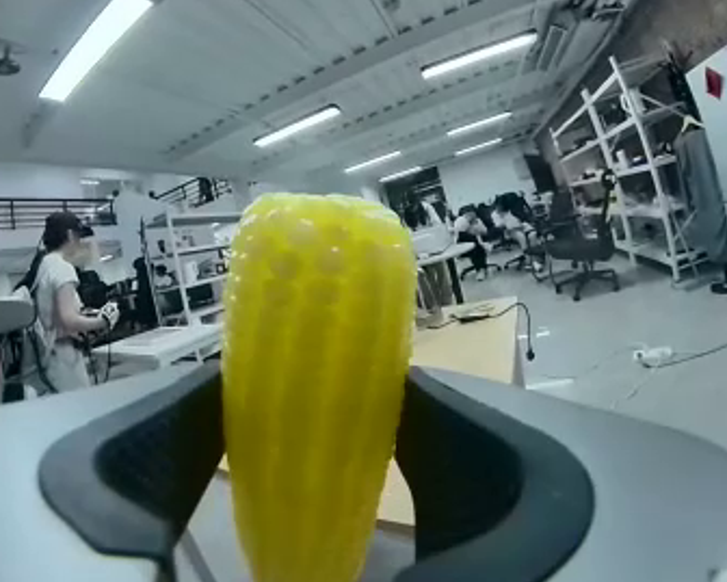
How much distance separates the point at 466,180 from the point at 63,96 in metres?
5.50

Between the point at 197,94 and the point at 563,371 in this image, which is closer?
the point at 563,371

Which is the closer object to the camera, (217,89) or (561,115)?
(217,89)

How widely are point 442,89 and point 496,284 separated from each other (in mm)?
2804

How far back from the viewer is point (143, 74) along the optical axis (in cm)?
189.8

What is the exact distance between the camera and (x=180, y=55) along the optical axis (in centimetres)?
184.1

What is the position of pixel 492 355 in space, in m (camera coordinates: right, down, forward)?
(0.310, 0.163, 0.799)

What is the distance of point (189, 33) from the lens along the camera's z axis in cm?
163.5

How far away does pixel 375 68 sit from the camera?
2.64 meters

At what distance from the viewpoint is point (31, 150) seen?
6.964 ft

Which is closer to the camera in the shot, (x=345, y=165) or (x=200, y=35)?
(x=200, y=35)

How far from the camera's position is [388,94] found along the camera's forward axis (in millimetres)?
3766

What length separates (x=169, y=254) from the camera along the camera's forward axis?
343.1 cm

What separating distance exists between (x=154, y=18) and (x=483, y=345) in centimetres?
238.9

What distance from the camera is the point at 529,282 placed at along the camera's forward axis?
4000 millimetres

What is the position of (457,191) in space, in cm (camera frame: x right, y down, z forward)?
(165.2, -164.8, 537.6)

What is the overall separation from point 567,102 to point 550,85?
0.38 m
